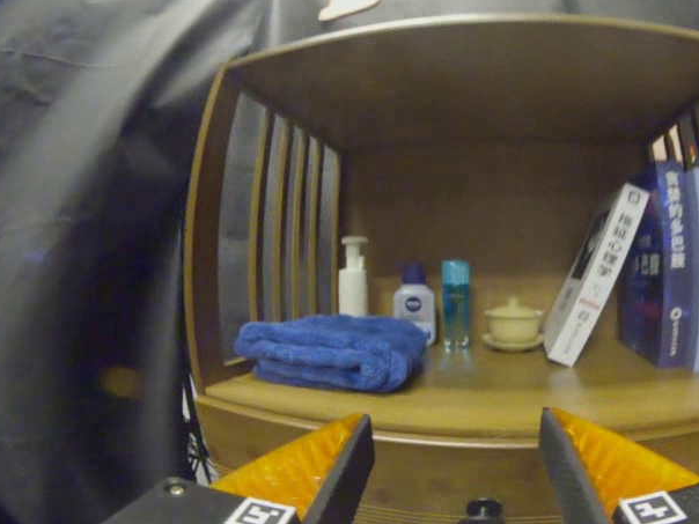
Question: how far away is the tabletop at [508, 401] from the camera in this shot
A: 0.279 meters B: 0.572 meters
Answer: A

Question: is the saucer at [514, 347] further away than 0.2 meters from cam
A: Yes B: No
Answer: A

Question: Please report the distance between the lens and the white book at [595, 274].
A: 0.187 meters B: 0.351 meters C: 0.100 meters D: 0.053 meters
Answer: B

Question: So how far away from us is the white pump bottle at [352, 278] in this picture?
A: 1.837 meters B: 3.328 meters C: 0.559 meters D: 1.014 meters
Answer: C

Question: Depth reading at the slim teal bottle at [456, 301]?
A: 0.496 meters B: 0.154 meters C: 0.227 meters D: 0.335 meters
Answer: A

